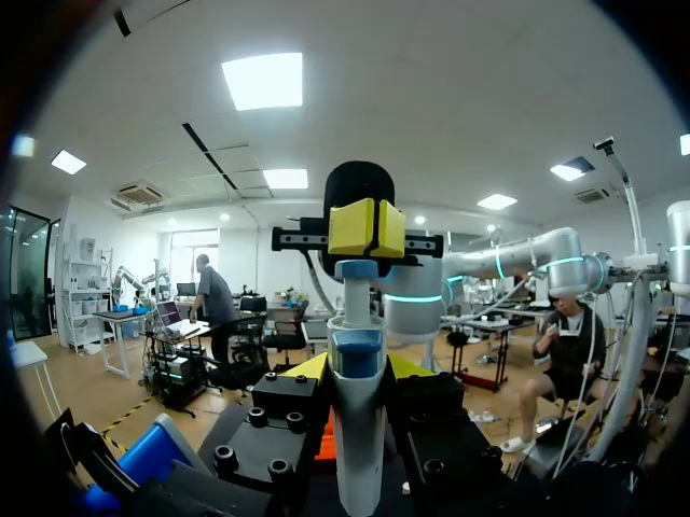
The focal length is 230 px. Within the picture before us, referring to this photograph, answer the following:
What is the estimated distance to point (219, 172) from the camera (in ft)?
8.092

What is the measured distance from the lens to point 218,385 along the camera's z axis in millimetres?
1299

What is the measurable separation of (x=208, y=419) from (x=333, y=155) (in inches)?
119.94

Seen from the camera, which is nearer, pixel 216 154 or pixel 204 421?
pixel 204 421

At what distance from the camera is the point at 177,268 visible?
4.694 metres

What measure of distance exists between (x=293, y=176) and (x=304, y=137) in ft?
2.850

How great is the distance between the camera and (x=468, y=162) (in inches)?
96.89

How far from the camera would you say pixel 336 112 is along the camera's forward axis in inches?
66.42

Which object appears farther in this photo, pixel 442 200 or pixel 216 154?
pixel 442 200

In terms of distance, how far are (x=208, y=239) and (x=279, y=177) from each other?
3.362 metres

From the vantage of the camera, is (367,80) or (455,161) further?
(455,161)

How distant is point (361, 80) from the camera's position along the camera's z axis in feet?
4.235

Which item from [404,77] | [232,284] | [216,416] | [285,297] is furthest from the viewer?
[232,284]

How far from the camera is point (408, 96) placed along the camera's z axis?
1451 millimetres

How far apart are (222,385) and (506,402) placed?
2.462 meters

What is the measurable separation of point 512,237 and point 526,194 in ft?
7.817

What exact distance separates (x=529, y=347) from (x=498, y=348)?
635 millimetres

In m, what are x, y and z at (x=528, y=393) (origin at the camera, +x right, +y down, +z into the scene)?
(1.102, 0.794, 0.987)

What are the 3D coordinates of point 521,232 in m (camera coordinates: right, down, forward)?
(4.449, -1.013, 4.956)

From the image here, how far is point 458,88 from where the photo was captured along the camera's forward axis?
1.258 metres

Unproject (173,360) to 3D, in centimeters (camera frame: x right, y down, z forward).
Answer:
(-199.9, 99.1, 175.4)

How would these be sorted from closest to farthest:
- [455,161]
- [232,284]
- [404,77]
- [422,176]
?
1. [404,77]
2. [455,161]
3. [422,176]
4. [232,284]

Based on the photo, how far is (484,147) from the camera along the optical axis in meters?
2.050
